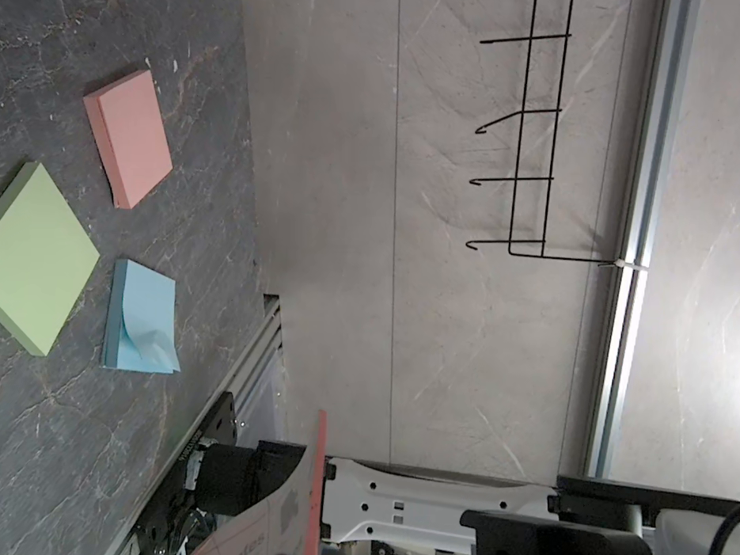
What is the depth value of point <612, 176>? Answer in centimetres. 68.5 centimetres, roughly.
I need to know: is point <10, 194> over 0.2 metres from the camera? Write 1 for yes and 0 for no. 1
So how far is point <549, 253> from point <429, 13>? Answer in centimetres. 32.1 centimetres
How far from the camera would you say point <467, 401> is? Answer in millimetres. Roughly 824 millimetres from the viewpoint.
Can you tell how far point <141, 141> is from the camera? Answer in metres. 0.390 metres.
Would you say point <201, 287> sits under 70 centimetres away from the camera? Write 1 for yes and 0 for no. 1
